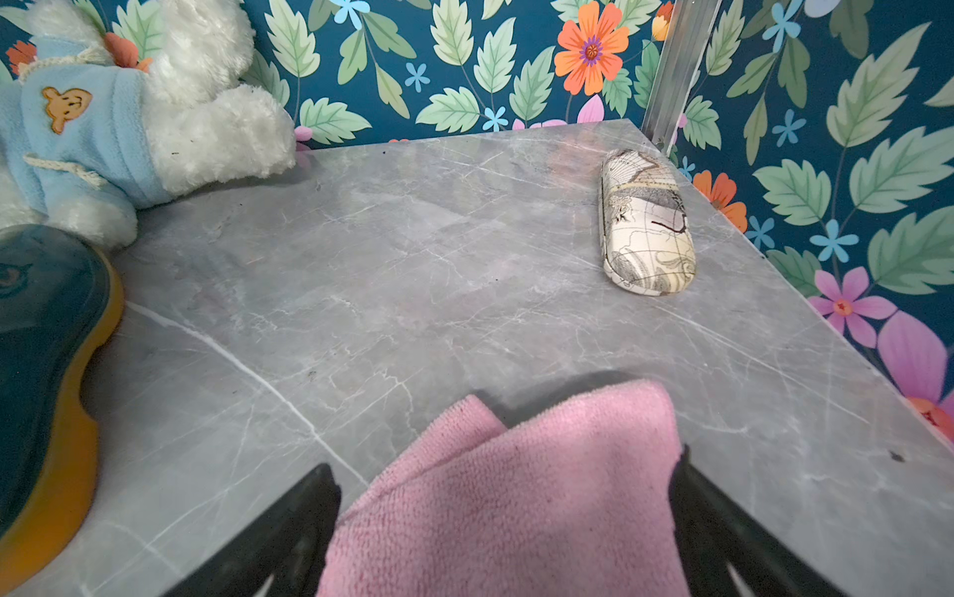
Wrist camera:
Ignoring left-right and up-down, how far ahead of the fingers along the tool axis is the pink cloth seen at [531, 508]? Approx. 0.018 m.
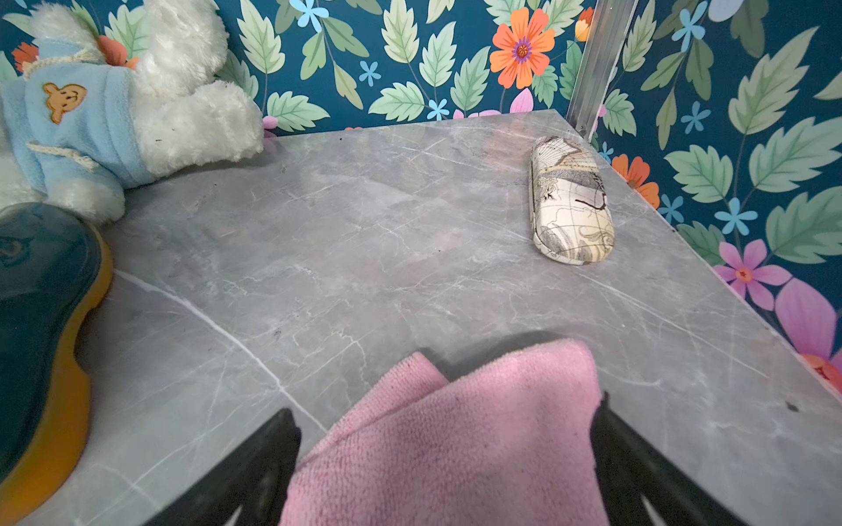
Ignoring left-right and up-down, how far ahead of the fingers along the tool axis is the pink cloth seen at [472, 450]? Approx. 0.018 m.
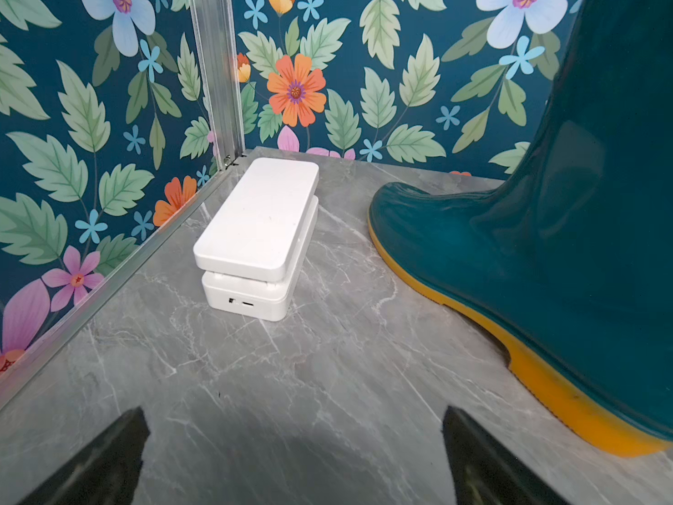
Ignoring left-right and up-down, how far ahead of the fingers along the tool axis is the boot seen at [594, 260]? Approx. 0.072 m.
